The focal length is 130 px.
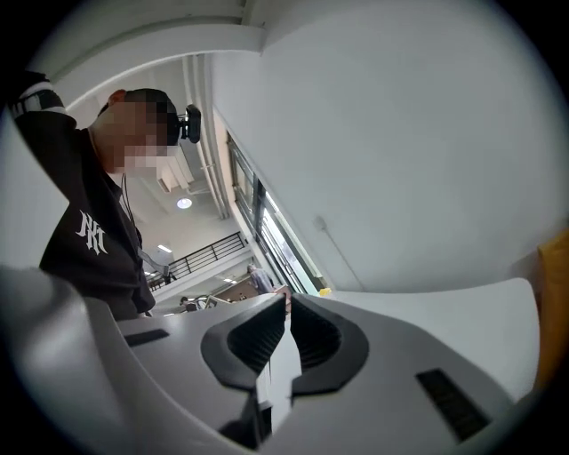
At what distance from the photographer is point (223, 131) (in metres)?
2.757

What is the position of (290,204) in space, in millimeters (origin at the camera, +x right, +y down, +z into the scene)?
(39, -196, 1196)

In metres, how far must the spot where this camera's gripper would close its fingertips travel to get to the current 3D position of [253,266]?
3.546

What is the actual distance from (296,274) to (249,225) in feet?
9.654

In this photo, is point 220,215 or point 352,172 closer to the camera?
point 352,172

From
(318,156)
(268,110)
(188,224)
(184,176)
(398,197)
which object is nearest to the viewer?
(398,197)

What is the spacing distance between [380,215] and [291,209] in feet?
2.591

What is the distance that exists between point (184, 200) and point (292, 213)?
4.963 metres

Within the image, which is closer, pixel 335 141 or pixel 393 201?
pixel 393 201

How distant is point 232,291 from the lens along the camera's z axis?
6.489m

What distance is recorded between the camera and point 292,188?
1.054m

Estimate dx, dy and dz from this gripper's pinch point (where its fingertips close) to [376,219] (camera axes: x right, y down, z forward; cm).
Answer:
(42.9, -8.4, 44.9)

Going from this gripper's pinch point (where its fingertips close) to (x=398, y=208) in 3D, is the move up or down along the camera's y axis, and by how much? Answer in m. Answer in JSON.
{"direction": "up", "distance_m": 0.126}

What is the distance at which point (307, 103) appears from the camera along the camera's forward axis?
565 mm

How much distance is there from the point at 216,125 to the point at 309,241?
3.418 m

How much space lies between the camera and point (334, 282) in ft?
3.464

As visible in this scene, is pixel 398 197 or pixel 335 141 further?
pixel 335 141

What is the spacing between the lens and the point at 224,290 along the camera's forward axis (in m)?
6.411

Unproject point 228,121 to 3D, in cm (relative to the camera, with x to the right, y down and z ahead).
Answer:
(-88.6, -164.1, 167.5)

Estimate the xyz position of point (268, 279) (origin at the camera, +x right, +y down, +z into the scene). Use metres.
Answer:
(-0.447, 1.328, 3.203)

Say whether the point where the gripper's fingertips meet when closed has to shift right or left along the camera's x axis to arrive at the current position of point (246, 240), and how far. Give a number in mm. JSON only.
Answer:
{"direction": "left", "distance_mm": 1455}

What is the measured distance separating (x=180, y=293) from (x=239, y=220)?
4.234 m

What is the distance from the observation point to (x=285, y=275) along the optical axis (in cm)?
352.2

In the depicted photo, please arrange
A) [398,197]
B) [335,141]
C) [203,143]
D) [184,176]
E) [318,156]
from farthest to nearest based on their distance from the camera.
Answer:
[184,176], [203,143], [318,156], [335,141], [398,197]

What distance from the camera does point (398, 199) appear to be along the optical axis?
42.9cm

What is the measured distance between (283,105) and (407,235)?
102.4 cm

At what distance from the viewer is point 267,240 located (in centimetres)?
362.5
